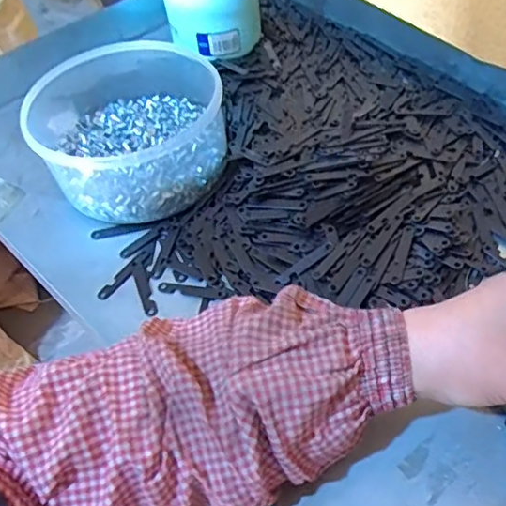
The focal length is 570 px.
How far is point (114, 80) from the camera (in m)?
0.44
